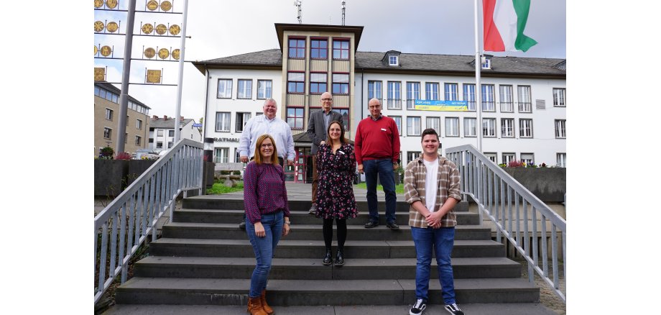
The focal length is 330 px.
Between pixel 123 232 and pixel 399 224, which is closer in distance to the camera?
pixel 123 232

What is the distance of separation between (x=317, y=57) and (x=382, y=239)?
24496 millimetres

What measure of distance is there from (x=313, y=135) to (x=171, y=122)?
70.4 metres

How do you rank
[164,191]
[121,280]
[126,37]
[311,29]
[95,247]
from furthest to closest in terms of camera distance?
[311,29] → [126,37] → [164,191] → [121,280] → [95,247]

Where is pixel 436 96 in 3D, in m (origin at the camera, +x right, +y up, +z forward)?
(9.55, 5.47, 29.53)

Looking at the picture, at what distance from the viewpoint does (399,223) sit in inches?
201

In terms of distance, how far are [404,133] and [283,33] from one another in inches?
524

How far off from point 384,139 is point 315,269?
202 centimetres

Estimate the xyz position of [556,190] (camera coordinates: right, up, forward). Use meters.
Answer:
(4.38, -0.65, 6.35)

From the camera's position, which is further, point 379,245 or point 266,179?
point 379,245

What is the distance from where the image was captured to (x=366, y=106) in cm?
2825

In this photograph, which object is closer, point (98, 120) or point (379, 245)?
point (379, 245)

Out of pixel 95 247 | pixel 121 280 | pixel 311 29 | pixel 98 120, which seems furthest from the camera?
pixel 98 120

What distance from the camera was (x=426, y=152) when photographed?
11.6 ft

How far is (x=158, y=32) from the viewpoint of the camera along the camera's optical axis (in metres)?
8.07

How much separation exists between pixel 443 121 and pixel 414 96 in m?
3.35

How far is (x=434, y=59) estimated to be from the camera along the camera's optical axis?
106ft

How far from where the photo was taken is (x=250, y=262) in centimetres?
416

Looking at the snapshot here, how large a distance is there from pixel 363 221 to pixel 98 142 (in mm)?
45140

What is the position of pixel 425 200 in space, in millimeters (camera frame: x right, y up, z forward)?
(1008, -452, 3469)

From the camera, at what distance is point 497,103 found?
97.5 ft

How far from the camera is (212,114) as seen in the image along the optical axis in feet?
89.7

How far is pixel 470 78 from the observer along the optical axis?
29.4 meters
